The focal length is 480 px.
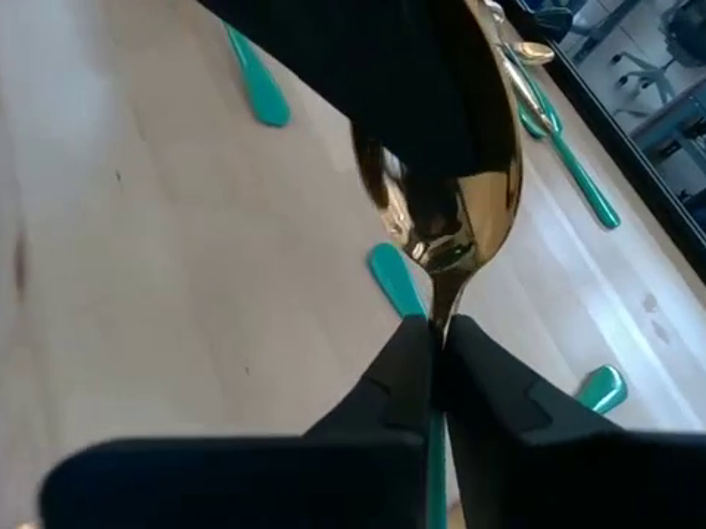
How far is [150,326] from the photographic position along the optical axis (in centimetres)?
17.2

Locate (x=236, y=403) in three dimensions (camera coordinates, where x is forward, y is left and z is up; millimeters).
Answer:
(170, 40, -48)

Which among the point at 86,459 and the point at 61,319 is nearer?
the point at 86,459

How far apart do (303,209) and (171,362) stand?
0.318ft

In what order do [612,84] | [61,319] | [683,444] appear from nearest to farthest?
1. [683,444]
2. [61,319]
3. [612,84]

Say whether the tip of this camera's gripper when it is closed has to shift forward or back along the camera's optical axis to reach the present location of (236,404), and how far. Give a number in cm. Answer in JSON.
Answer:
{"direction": "forward", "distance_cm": 6.2}

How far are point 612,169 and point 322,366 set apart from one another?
385 millimetres

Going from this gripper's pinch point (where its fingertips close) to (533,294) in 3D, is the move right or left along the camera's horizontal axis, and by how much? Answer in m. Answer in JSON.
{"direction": "right", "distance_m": 0.089}

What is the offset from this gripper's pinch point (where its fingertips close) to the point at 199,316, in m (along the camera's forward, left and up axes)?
(0.074, 0.076, -0.001)

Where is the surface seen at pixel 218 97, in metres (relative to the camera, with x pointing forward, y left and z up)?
(0.250, 0.068, 0.085)

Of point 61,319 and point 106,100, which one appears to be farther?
point 106,100

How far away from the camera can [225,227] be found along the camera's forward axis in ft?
0.685

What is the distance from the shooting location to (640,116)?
9.402ft

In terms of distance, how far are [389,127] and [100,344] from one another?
0.422ft

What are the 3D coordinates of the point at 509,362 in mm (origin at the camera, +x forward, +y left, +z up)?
(81, -27, -17)

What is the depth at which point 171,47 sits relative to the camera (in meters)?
0.255

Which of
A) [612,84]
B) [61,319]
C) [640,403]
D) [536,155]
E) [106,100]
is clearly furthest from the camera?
[612,84]

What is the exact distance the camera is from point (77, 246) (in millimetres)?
177

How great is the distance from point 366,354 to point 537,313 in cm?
12.2

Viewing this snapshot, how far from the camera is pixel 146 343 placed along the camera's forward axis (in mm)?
169

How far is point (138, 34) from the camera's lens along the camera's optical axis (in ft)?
0.816

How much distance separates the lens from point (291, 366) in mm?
187

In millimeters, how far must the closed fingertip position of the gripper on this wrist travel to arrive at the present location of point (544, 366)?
171

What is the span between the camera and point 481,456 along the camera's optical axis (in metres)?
0.074

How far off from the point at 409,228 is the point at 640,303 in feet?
1.028

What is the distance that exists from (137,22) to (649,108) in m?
3.333

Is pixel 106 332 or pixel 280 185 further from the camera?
pixel 280 185
